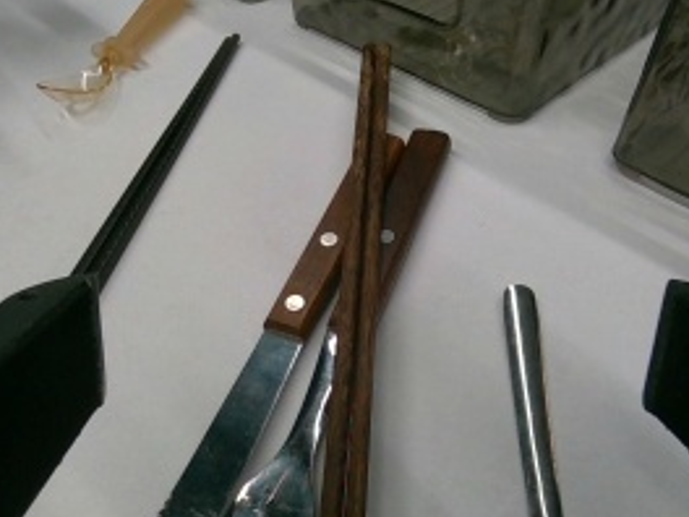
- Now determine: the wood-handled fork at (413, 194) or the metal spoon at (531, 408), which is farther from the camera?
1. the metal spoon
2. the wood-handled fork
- 2. the wood-handled fork
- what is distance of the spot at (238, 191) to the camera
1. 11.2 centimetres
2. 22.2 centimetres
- 2. 22.2 centimetres
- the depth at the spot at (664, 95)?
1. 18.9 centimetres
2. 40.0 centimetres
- 1. 18.9 centimetres
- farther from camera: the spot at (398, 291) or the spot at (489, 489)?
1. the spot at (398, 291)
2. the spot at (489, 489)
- 1. the spot at (398, 291)
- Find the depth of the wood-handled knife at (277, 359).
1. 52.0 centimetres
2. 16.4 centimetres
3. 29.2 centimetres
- 2. 16.4 centimetres
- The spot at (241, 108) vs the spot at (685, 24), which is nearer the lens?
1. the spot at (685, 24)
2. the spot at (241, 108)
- 1. the spot at (685, 24)
